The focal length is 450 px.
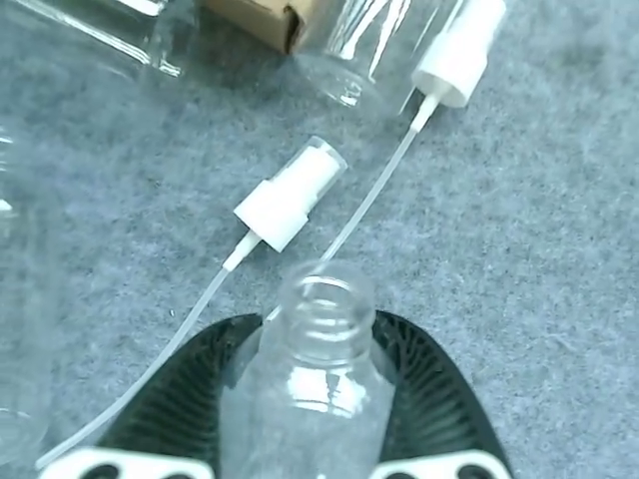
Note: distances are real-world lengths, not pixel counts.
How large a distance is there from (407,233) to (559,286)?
0.233 feet

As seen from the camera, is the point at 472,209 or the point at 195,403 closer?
the point at 195,403

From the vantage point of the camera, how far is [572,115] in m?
0.183

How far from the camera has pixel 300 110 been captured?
171 millimetres

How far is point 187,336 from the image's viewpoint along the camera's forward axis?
0.587 ft

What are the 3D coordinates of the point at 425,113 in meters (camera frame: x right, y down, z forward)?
(0.035, -0.047, 0.166)

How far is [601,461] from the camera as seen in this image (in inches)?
8.09

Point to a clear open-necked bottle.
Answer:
(321, 348)

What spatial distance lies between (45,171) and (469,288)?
17.0 cm

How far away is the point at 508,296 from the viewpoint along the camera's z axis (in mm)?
191

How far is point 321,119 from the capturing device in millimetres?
172

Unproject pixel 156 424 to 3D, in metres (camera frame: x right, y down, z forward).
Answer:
(-0.031, 0.033, 0.081)

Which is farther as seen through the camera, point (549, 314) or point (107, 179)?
point (549, 314)

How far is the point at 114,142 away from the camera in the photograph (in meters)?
0.166

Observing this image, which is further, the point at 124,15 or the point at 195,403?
the point at 124,15

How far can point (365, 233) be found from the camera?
0.592 ft

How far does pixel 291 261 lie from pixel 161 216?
5.2 cm

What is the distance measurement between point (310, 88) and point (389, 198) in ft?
0.171
